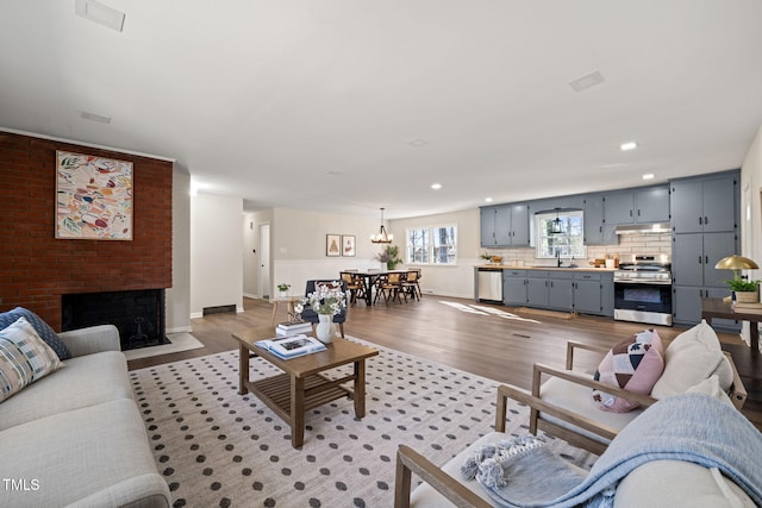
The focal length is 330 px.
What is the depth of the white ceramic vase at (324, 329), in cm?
266.6
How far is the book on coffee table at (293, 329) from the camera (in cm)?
283.8
